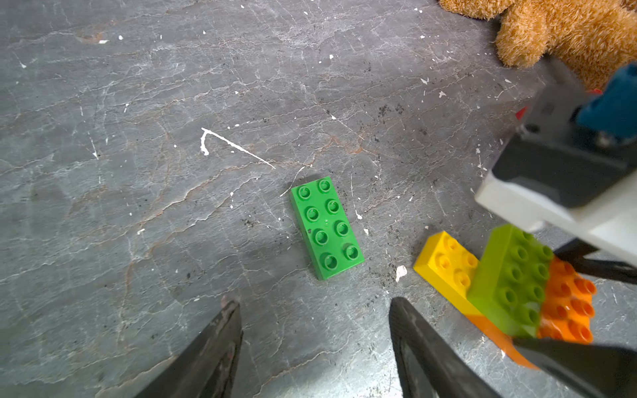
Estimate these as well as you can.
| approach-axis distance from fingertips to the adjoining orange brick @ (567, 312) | 1.2 in |
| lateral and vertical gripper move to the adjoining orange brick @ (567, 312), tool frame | 6.2 in to the right; 1.6 in down |
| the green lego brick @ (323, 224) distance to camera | 6.2 in |
